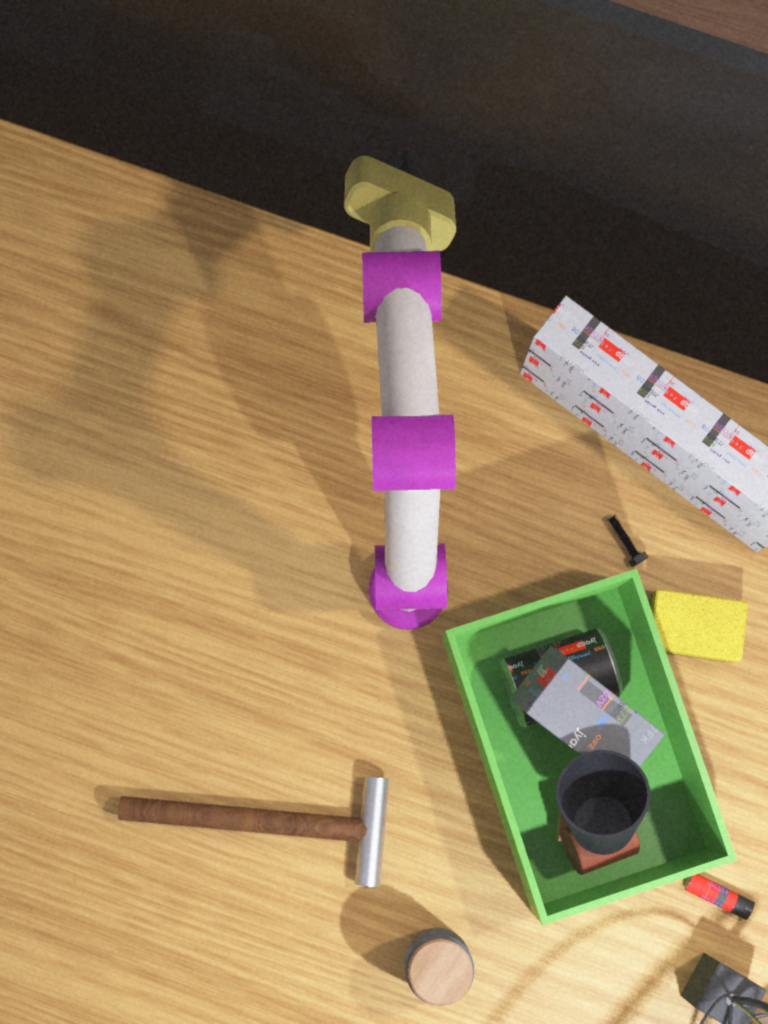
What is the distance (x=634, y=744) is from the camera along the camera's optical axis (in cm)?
176.8

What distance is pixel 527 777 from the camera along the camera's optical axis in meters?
1.879

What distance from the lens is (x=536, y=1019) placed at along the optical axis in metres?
1.850

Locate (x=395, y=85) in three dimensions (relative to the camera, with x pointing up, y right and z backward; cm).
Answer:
(41.5, 1.1, -175.2)

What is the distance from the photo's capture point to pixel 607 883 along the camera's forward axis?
1856 mm

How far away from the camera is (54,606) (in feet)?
6.249

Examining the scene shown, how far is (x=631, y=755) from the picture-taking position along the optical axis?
1.768 meters

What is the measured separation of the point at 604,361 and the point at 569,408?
170 millimetres

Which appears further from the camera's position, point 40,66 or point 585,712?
point 40,66

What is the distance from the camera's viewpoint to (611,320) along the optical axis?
2.292 metres

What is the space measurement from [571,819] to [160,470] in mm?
568

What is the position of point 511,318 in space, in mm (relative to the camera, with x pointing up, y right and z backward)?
(209, 138, -1946)

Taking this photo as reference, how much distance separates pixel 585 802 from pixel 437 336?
1.711 feet

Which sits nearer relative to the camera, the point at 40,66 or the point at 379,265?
the point at 379,265

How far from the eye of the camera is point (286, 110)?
1.938 meters

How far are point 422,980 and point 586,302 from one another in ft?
2.951

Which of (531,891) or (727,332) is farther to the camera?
(727,332)
